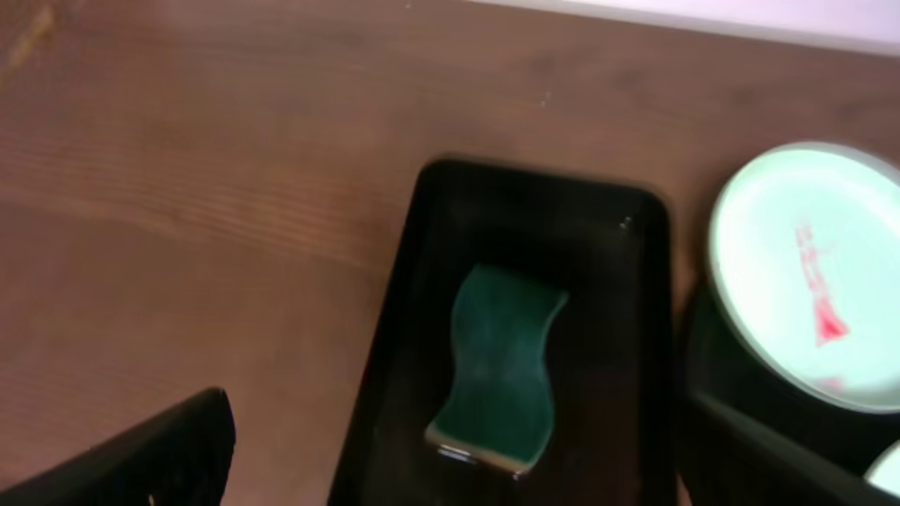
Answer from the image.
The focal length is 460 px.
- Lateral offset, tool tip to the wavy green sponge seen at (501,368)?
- Right by 3.0 centimetres
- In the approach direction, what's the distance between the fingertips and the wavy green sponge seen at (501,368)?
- 15.3 centimetres
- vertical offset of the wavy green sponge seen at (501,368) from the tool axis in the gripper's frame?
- Down by 11.7 centimetres
